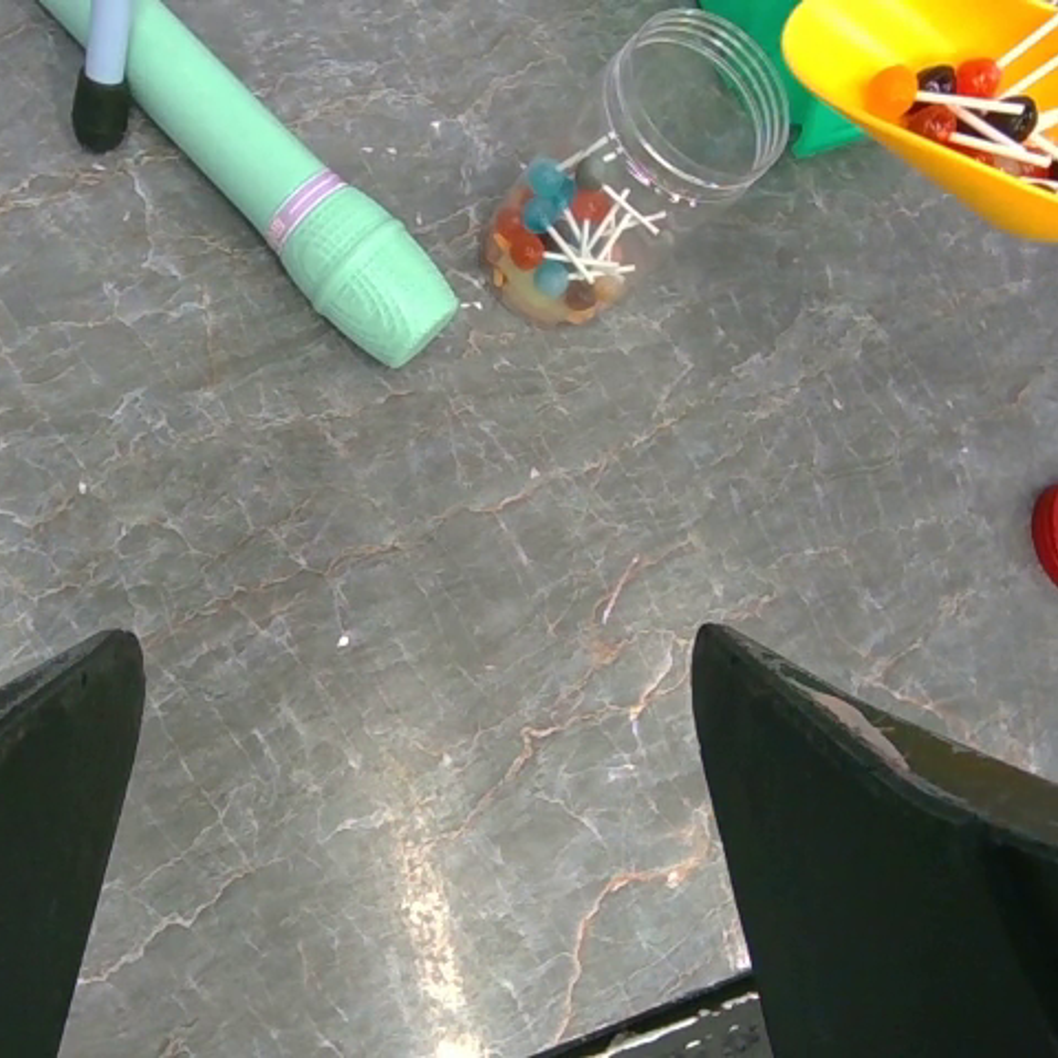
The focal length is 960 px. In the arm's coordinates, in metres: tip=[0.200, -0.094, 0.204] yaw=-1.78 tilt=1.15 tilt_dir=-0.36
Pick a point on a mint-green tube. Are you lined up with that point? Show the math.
Mint-green tube: pixel (292, 190)
Spot straight below the gripper: (240, 718)
Gap right in the image ≈ 0.005 m
Gap up in the image ≈ 0.183 m
Image right, in the arm's axes = (cos(yaw), sin(yaw)) = (cos(-1.78), sin(-1.78)) = (-0.208, -0.978)
Image up, in the arm's axes = (-sin(yaw), cos(yaw)) = (0.978, -0.208)
Move = gap right × image right + gap up × image up = 0.005 × (-0.208, -0.978) + 0.183 × (0.978, -0.208) = (0.178, -0.043) m
Goal = tip + move = (0.200, -0.094) + (0.178, -0.043) = (0.378, -0.137) m
Length of the move = √(0.178² + (-0.043)²) = 0.183 m
Lined up (within 0.02 m)? 0.183 ≥ 0.02, so no
